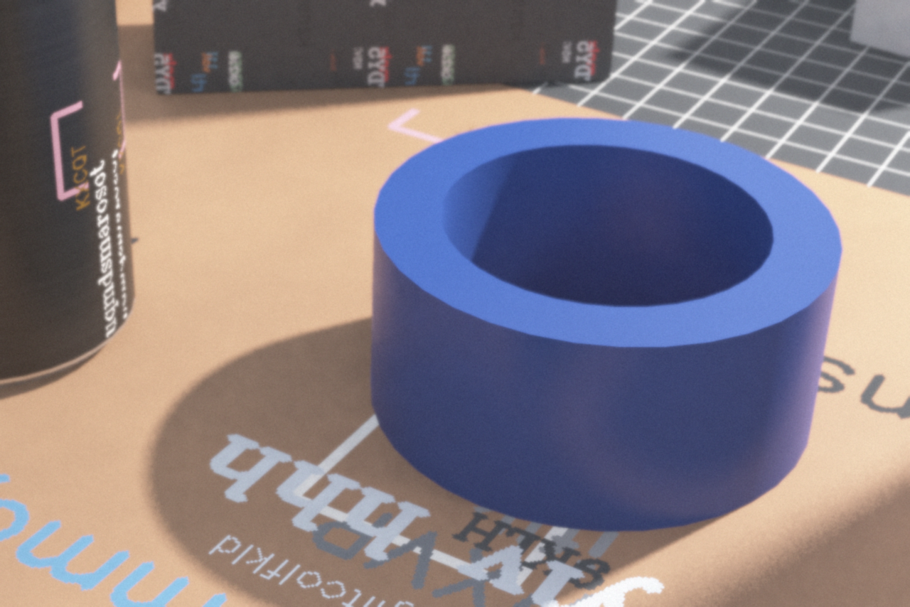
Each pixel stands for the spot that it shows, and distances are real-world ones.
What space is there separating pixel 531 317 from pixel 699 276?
0.290ft

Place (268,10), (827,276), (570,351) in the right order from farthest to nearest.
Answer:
1. (268,10)
2. (827,276)
3. (570,351)

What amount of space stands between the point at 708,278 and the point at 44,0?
174mm

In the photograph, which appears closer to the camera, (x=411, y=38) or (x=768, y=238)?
(x=768, y=238)

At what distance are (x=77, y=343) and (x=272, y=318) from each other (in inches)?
2.09

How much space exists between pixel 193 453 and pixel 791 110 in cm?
25.7

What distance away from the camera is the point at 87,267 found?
0.417m

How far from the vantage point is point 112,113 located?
0.411 meters

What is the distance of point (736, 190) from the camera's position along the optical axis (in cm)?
42.3

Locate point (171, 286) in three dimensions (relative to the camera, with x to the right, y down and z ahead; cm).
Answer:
(-7.4, -0.4, 46.4)

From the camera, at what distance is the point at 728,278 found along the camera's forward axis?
1.426 ft

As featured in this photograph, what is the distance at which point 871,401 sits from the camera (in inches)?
17.01

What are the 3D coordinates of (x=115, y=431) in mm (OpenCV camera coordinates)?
(-78, 29, 409)

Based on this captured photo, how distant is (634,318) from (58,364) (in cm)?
14.2

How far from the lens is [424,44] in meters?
0.567

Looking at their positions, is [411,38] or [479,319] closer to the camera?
[479,319]

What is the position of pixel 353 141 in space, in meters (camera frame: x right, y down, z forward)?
(-0.031, -0.050, 0.541)

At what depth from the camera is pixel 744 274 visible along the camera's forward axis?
427 mm

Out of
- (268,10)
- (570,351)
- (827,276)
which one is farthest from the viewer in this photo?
(268,10)

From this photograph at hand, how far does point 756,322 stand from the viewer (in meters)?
0.370

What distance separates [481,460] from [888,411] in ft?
0.356

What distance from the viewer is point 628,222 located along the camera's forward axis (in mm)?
447

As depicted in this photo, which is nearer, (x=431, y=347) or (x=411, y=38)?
(x=431, y=347)
